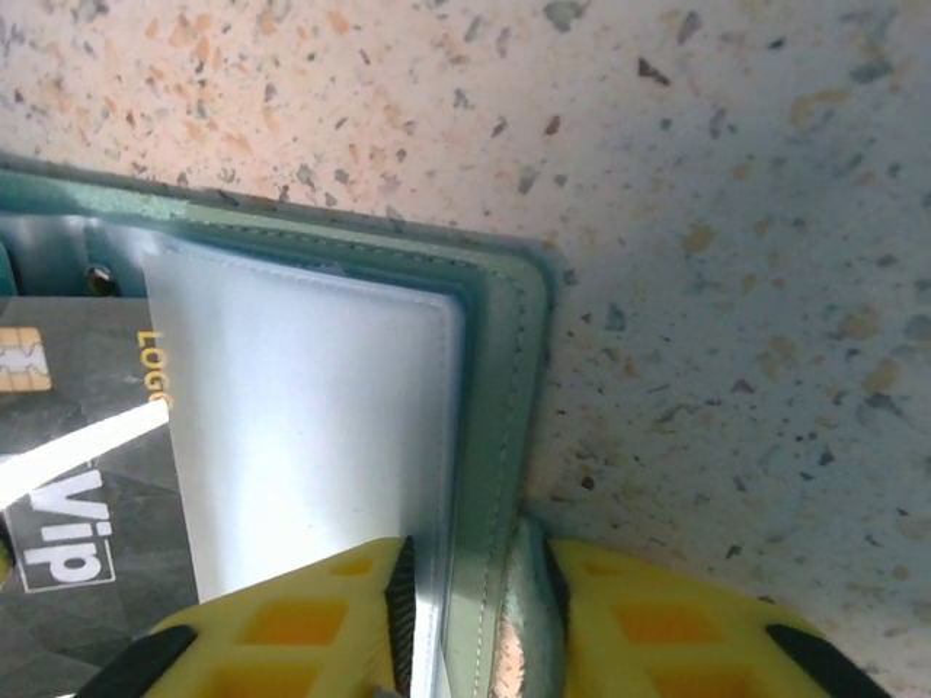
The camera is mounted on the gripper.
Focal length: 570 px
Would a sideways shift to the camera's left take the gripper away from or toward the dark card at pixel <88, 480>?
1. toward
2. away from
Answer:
1
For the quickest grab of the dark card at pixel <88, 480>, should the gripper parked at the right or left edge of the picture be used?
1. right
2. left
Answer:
2
